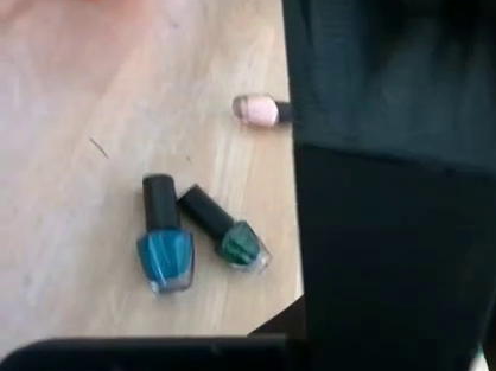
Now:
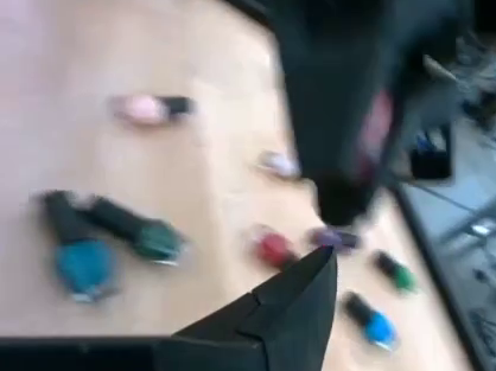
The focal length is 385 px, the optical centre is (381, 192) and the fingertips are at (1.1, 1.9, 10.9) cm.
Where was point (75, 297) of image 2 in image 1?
[152, 285]
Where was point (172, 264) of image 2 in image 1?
[245, 270]
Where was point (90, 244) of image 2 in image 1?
[175, 235]
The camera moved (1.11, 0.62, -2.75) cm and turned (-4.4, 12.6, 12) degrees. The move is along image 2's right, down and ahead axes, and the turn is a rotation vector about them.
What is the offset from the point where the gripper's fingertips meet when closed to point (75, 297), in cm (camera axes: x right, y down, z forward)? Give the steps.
Match in image 1: (152, 285)
Lens distortion: small
Without the rotation = (152, 285) rotated by (4.4, -12.6, -12) degrees = (53, 329)
Shift in y = 329 − 297 = 32 px
Pixels from centre = 329 − 192 = 137 px
Depth = (focal length × move down − pixels from centre × move ahead) / shift = (385 × 0.62 − 137 × (-2.75)) / 32 = (238.7 − (-376.75)) / 32 = 615.45 / 32 = 19.2 cm
Right of the camera ≈ -15.5 cm
Down from the camera ≈ 5.3 cm
Offset = (right, down, depth) − fingertips = (-15.5, 5.3, 19.2) − (1.1, 1.9, 10.9) = (-16.6, 3.4, 8.3) cm
Between the fingers? no
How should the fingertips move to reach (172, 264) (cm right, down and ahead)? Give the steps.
Match in image 1: (245, 270)
Lens distortion: small
Without the rotation = (245, 270) rotated by (4.4, -12.6, -12) degrees = (163, 284)
Shift in y = 284 − 264 = 20 px
Pixels from centre = 284 − 192 = 92 px
Depth = (focal length × move down − pixels from centre × move ahead) / shift = (385 × 0.62 − 92 × (-2.75)) / 20 = (238.7 − (-253)) / 20 = 491.7 / 20 = 24.6 cm
Right of the camera ≈ -13.5 cm
Down from the camera ≈ 4.7 cm
Offset = (right, down, depth) − fingertips = (-13.5, 4.7, 24.6) − (1.1, 1.9, 10.9) = (-14.6, 2.8, 13.7) cm
Between the fingers? no
